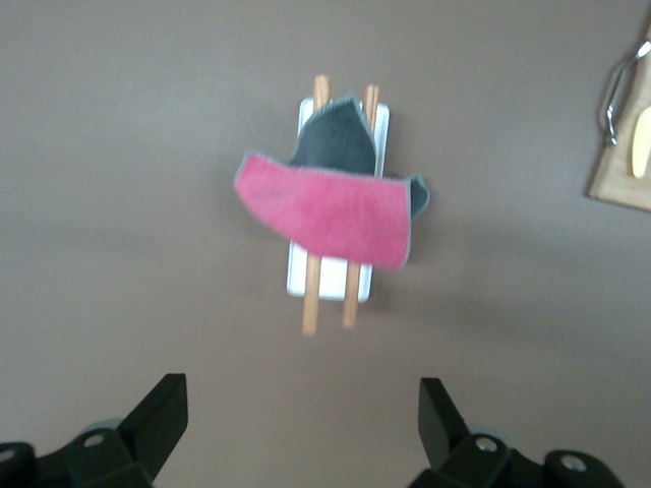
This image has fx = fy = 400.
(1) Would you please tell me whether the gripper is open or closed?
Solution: It is open.
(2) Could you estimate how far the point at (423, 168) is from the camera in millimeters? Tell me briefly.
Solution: Close to 483mm.
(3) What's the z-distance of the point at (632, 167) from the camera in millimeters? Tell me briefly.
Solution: It's 455mm away.
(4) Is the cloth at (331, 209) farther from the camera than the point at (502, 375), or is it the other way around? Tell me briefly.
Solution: It's the point at (502, 375).
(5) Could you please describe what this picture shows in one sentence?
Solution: A pink and dark grey-teal cloth lies across two wooden sticks and a white rectangular object on a plain greyish surface, with black gripper fingers at the bottom and part of a wooden board at the right edge.
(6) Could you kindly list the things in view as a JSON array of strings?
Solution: ["pink and dark grey-teal cloth", "two wooden sticks", "white rectangular object", "wooden board", "curved metal object", "pale cream object on the board", "black gripper fingers"]
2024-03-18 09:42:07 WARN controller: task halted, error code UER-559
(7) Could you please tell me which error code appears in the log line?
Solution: UER-559
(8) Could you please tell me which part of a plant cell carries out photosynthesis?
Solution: Photosynthesis takes place in the chloroplasts.
